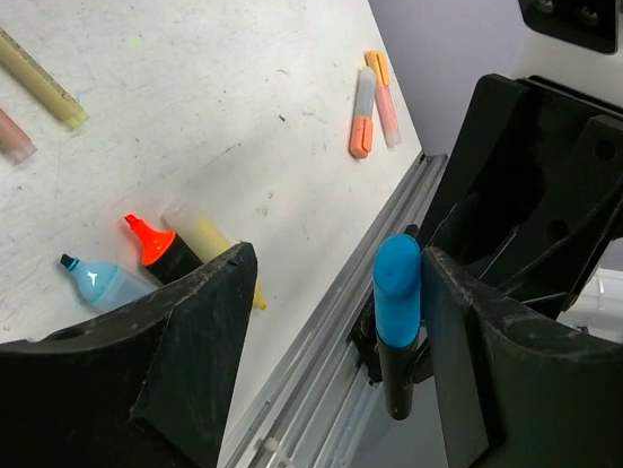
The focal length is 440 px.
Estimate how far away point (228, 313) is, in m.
0.118
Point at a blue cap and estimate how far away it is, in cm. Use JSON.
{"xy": [397, 263], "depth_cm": 14.5}
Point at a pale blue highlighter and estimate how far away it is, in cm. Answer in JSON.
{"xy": [106, 286], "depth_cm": 22.6}
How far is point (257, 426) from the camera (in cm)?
32.1
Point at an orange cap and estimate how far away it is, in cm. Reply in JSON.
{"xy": [156, 241], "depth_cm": 25.5}
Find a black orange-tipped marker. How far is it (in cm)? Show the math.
Location: (169, 260)
Endpoints: (141, 260), (173, 231)
Size in the image = √((173 - 141)² + (260 - 231)²) = 43 px
True size ≈ 2.4 cm
Distance from the camera = focal length × true size / size in the image = 440 × 2.4 / 43 = 24.6 cm
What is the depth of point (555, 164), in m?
0.184
